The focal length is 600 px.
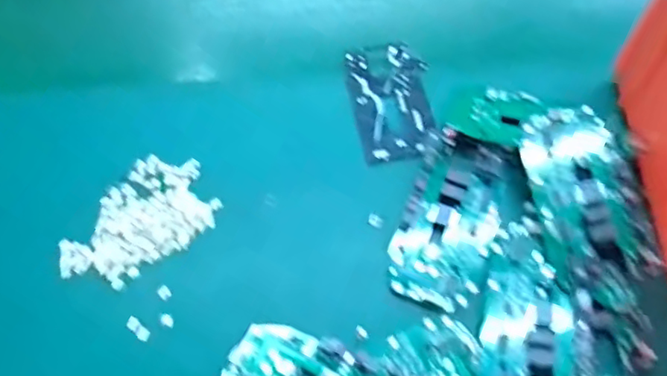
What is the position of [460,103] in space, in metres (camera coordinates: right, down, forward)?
(0.070, -0.046, 0.326)

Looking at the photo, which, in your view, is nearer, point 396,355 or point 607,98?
point 396,355

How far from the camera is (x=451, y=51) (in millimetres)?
350

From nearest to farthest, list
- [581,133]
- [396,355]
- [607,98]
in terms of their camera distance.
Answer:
[396,355] → [581,133] → [607,98]

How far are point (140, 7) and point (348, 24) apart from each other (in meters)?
0.131

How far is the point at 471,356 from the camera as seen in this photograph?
270 mm

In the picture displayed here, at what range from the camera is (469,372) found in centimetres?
26.8

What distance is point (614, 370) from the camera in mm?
270

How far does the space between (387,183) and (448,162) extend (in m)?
0.033

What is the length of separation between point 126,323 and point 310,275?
3.53 inches

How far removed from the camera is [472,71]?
0.342 metres

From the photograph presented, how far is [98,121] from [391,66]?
0.171 meters

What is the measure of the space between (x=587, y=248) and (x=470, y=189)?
62 mm

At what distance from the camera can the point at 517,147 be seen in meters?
0.304

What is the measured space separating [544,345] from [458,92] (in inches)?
5.58

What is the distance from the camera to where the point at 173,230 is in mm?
297

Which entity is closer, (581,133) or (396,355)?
(396,355)

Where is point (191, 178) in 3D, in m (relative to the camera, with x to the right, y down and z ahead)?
(-0.074, -0.005, 0.311)

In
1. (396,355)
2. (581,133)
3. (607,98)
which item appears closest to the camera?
(396,355)

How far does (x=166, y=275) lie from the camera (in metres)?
0.290

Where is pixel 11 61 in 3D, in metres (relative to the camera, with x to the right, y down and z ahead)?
(-0.190, -0.075, 0.351)

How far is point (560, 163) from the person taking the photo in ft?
0.965

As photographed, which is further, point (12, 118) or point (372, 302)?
point (12, 118)
